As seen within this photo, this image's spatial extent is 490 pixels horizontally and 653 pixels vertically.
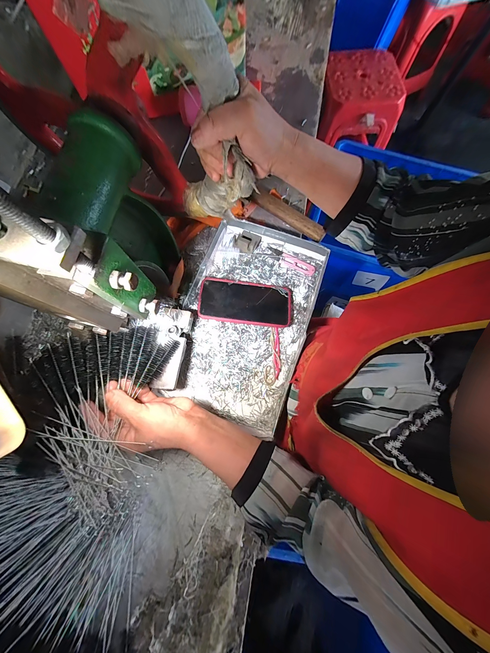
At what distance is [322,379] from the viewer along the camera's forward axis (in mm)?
313

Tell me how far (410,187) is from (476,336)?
212 mm

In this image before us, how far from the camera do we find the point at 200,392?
39.5 cm

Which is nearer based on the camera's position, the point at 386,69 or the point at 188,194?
the point at 188,194

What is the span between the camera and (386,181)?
29.5 centimetres

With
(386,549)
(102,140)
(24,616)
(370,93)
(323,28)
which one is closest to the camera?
(386,549)

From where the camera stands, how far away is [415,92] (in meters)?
1.418

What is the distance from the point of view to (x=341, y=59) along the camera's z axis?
0.885 m

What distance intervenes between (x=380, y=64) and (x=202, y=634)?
158.1 cm

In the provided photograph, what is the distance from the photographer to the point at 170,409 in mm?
283

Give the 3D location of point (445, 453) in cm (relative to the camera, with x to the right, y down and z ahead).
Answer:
(14.2, 9.0, 16.7)

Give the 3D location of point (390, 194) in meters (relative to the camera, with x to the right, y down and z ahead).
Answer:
(0.183, -0.166, 0.298)

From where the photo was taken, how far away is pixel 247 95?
20.1cm

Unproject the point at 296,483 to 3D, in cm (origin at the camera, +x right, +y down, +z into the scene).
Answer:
(6.2, 18.9, 28.6)

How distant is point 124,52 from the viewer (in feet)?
0.601

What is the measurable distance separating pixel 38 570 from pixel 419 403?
489 millimetres

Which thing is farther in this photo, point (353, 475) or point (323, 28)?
point (323, 28)

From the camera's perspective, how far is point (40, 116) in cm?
25.9

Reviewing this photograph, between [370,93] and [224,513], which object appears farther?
[370,93]

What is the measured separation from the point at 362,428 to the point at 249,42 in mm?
942

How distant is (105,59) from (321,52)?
70.7 centimetres

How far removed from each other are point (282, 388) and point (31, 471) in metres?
0.370

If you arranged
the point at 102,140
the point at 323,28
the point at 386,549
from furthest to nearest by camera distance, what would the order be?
the point at 323,28, the point at 102,140, the point at 386,549
